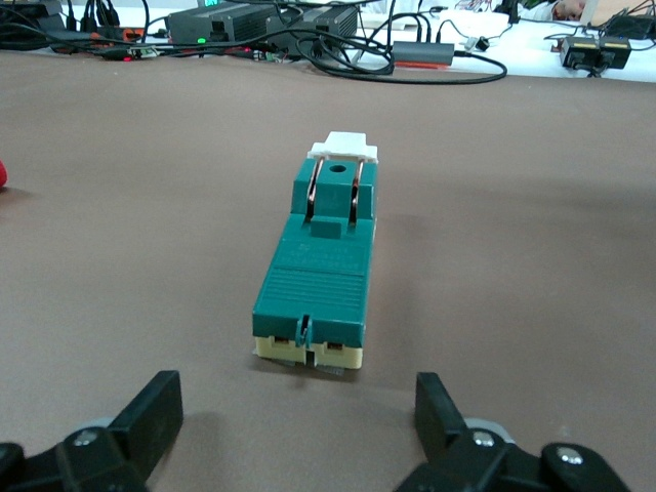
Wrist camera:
true width of the narrow green rectangular load switch:
4 centimeters
sensor-to-narrow green rectangular load switch distance:
16 centimeters
